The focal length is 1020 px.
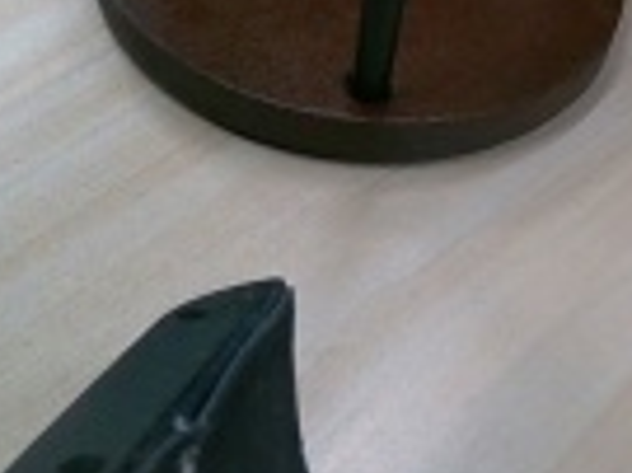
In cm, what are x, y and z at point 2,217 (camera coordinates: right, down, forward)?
(-4.9, -0.3, 17.8)

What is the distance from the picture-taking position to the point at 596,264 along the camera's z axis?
7.00 inches

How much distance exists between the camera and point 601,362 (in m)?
0.165

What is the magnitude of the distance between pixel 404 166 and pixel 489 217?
0.019 meters

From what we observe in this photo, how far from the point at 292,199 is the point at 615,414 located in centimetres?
6.7

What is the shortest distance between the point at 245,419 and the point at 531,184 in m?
0.113

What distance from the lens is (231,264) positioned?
17.5 cm

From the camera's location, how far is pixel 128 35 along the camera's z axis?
196mm

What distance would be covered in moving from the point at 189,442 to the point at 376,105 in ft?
0.376

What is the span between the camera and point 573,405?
160 millimetres

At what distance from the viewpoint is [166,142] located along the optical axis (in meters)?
0.190

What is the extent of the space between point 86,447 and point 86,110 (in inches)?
5.02

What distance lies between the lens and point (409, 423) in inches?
6.20

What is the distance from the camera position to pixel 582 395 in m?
0.161

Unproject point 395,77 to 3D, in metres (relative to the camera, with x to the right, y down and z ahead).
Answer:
(0.015, -0.029, 0.188)

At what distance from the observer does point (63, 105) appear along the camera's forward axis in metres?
0.194

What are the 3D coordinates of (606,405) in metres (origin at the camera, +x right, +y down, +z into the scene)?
(0.047, 0.028, 0.161)
